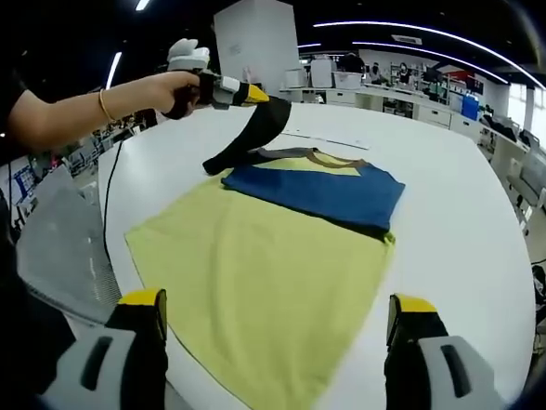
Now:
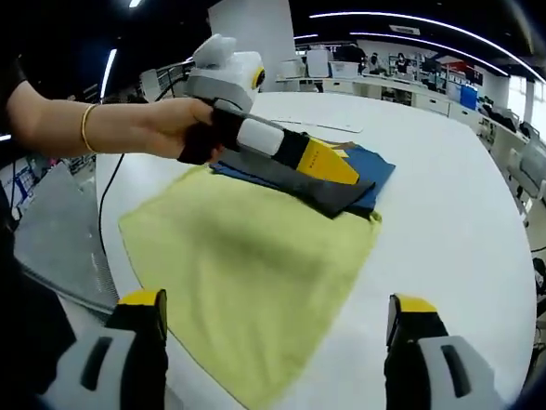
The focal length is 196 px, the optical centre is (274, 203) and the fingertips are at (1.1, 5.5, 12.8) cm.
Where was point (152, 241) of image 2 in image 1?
[163, 258]
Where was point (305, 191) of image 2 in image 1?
[318, 210]
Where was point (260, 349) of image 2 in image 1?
[282, 368]
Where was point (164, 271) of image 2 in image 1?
[177, 287]
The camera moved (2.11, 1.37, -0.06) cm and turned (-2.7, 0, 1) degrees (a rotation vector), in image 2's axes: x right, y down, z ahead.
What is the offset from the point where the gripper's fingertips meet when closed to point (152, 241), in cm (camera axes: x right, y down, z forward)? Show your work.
Match in image 1: (163, 258)
Lens distortion: too large to triangulate
Estimated depth ≈ 23.7 cm
Right of the camera ≈ -17.3 cm
Down from the camera ≈ 5.4 cm
Offset = (right, down, depth) - fingertips = (-17.3, 5.4, 23.7) - (1.1, 5.5, 12.8) = (-18.4, -0.1, 10.9) cm
Between the fingers? no
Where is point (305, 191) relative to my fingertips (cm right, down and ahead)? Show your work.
Match in image 1: (318, 210)
Lens distortion: too large to triangulate
Estimated depth ≈ 27.2 cm
Right of the camera = (x - centre x) · depth / focal length = (305 - 274) · 27.2 / 196 = 4.3 cm
Down from the camera = (y - centre y) · depth / focal length = (191 - 203) · 27.2 / 196 = -1.7 cm
Offset = (right, down, depth) - fingertips = (4.3, -1.7, 27.2) - (1.1, 5.5, 12.8) = (3.2, -7.2, 14.4) cm
Between the fingers? no
